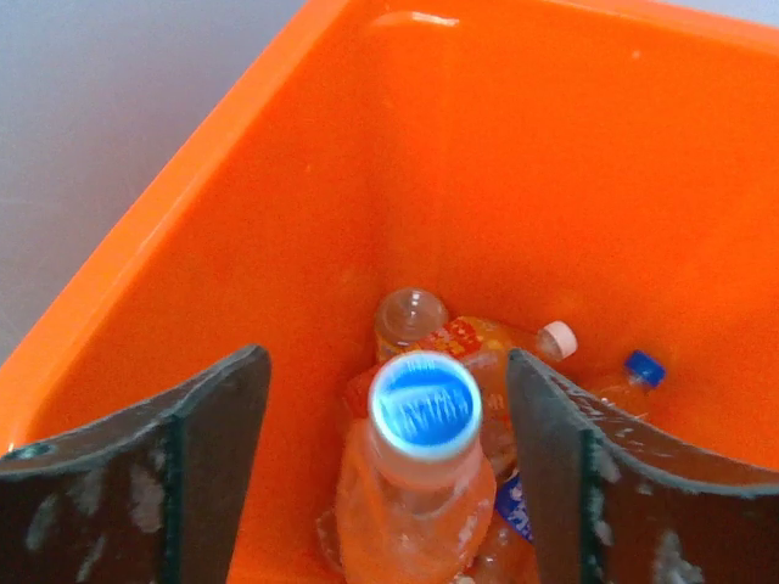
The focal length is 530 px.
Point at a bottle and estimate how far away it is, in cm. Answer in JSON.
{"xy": [412, 313], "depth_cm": 44.4}
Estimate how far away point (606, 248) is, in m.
0.352
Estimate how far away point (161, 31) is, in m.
0.286
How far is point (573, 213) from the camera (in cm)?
34.0
